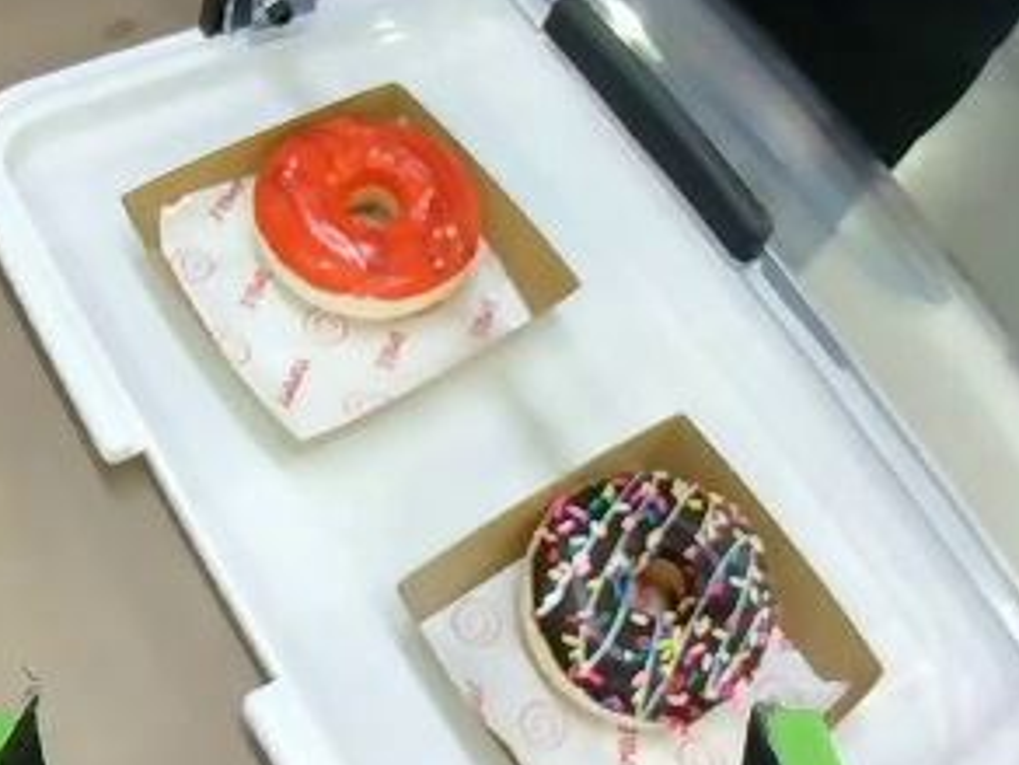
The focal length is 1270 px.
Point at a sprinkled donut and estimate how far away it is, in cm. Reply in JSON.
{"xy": [650, 606], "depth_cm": 43.0}
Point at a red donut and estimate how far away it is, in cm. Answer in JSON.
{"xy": [371, 218], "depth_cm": 50.8}
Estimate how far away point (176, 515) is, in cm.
46.2
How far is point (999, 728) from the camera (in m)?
0.448
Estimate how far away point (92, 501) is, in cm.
46.1
